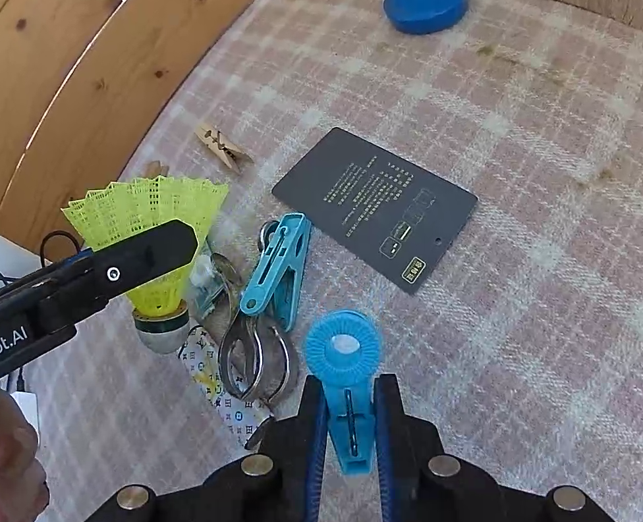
- From this vantage point, how far off is the blue clip at (346, 391), in cm?
- Approx. 11.7 cm.
- Please report the distance between the lens and the spot at (634, 388). Answer in cm.
- Approx. 11.0 cm.
- Estimate how far from the lens the spot at (262, 183) is. Answer in cm.
- Approx. 22.7 cm.
- Of the spot at (591, 488) and the spot at (474, 68), is the latter farther from the camera? (yes/no)
- Yes.
- I want to know how far the spot at (310, 404) is from the camera. Answer in cm.
- Approx. 10.5 cm.
- Can you tell how far the spot at (118, 442) is from the camera, in cm?
- Approx. 24.0 cm.
- Q: distance between the spot at (474, 68) and the blue clip at (346, 391), in cm?
- Approx. 16.6 cm.
